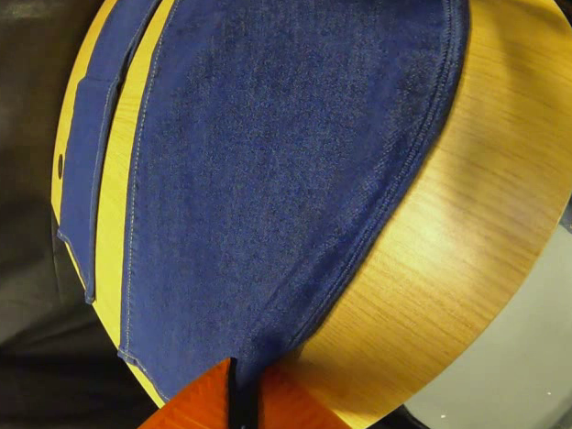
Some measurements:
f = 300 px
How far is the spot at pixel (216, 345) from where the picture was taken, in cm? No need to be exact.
15 cm.
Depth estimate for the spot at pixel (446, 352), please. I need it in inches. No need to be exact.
3 in.
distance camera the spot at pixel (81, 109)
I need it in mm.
318 mm.
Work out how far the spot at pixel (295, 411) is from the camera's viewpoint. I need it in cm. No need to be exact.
8 cm.
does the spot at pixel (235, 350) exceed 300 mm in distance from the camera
No.
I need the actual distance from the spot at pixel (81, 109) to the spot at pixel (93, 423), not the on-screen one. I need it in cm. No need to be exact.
67 cm.
